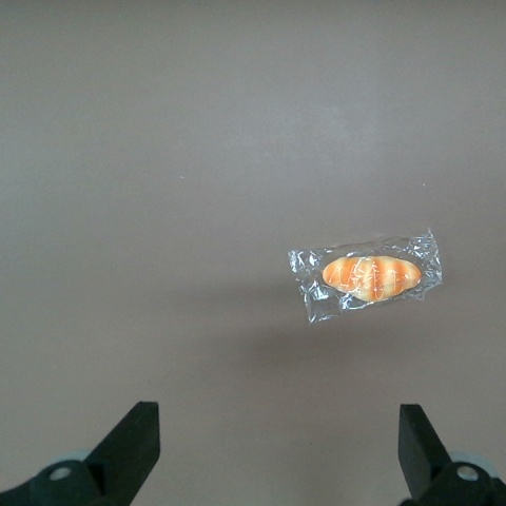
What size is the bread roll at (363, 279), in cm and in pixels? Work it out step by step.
Actual size ≈ 12.9 cm
Opposite edges: (324, 279), (420, 279)
Size in the image = 420 - 324 = 96 px
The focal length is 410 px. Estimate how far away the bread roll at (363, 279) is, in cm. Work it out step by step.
Distance from the camera = focal length * actual size / size in the image = 410 * 12.9 / 96 = 55.1 cm
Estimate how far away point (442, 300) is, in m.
0.570
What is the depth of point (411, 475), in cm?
12.7
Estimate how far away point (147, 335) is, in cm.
57.7
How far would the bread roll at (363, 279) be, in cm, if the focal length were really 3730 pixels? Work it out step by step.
Distance from the camera = focal length * actual size / size in the image = 3730 * 12.9 / 96 = 501.2 cm
